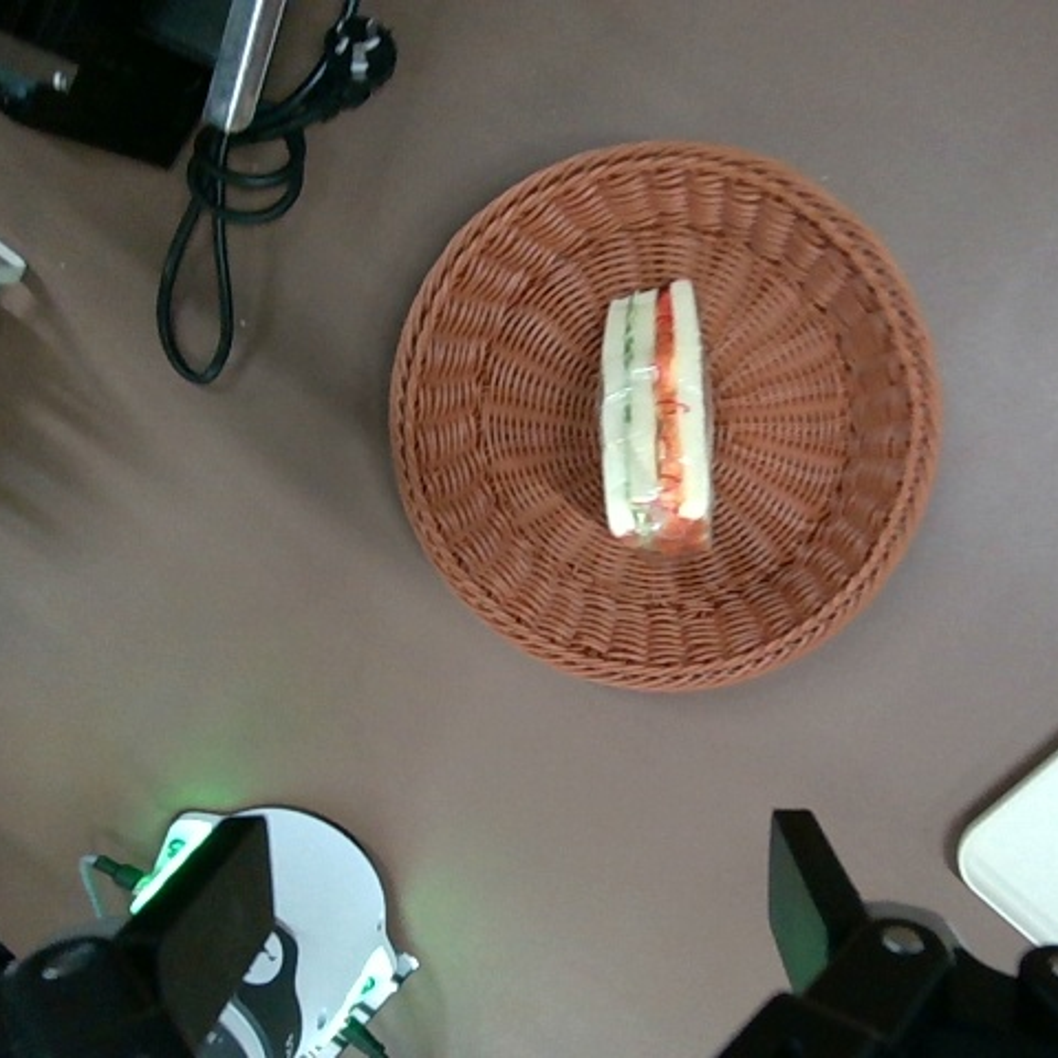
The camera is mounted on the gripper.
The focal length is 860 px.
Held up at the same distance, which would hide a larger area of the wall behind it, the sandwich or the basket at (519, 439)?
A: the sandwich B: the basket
B
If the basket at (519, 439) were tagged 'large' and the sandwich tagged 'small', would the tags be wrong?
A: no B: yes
A
